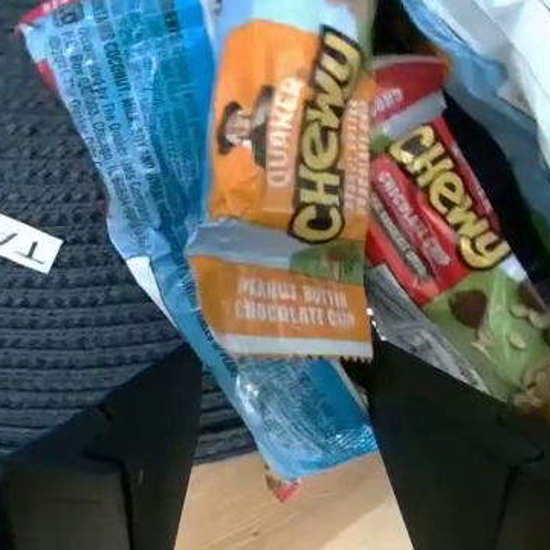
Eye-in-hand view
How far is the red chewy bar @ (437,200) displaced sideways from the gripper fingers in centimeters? The left/right displacement of the red chewy bar @ (437,200) relative to the tool tip is 2.9 cm right.
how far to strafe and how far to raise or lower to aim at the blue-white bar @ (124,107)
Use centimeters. You point straight at the blue-white bar @ (124,107) after moving 3.1 cm left and 5.4 cm up.
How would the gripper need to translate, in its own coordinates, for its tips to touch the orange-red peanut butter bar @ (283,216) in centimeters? For the jaws to reach the orange-red peanut butter bar @ (283,216), they need to travel 0.3 cm left, 3.8 cm up and 1.9 cm back.
